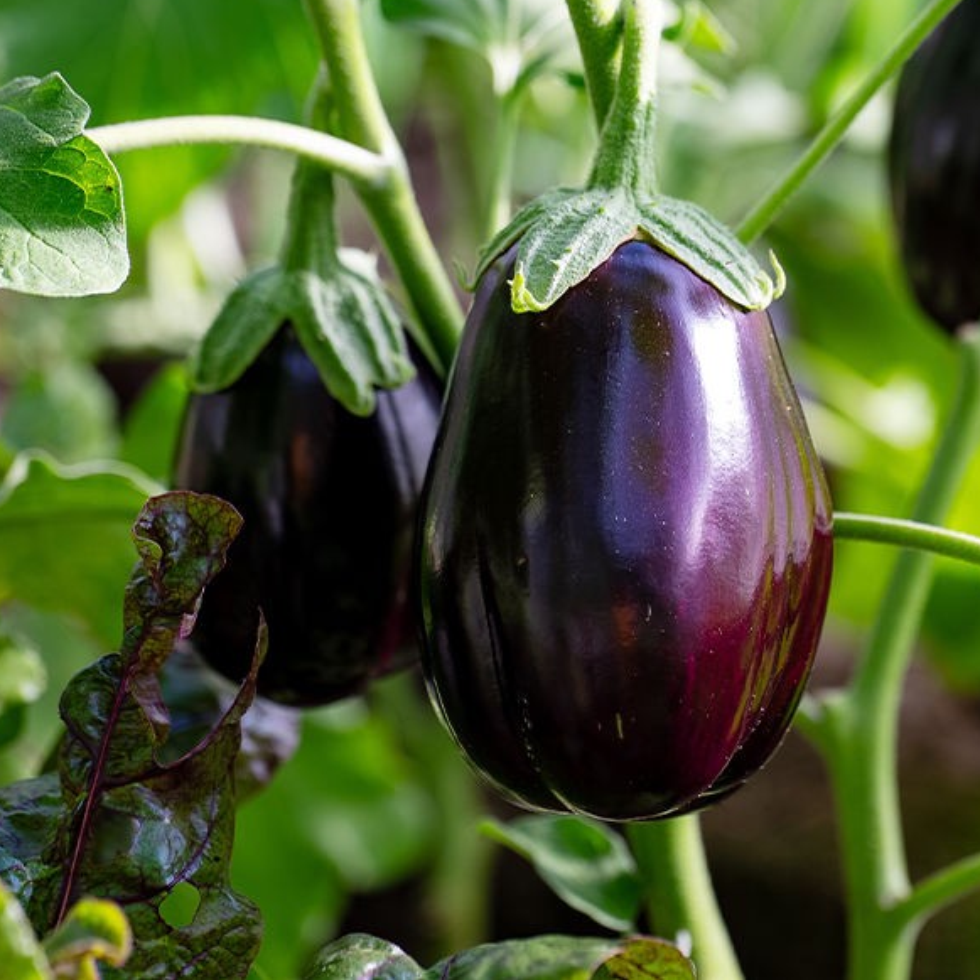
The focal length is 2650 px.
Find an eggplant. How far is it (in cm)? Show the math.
Pixel: (621, 543)
Opposite edges: (616, 817), (626, 245)
Size in the image = √((626 − 616)² + (817 − 245)²) = 572 px
Actual size ≈ 14.1 cm
Distance = focal length × actual size / size in the image = 2650 × 14.1 / 572 = 65.3 cm
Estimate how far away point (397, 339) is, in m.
0.760
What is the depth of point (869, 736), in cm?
86.5
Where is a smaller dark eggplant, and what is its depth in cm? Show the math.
Pixel: (311, 522)
Opposite edges: (287, 326), (314, 704)
Size in the image = √((314 − 287)² + (704 − 326)²) = 379 px
Actual size ≈ 10.8 cm
Distance = focal length × actual size / size in the image = 2650 × 10.8 / 379 = 75.5 cm
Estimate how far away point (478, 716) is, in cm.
67.3
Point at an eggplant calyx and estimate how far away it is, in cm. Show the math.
Pixel: (623, 203)
Opposite edges: (552, 304), (653, 0)
Size in the image = √((653 − 552)² + (304 − 0)²) = 320 px
Actual size ≈ 8.2 cm
Distance = focal length × actual size / size in the image = 2650 × 8.2 / 320 = 67.9 cm
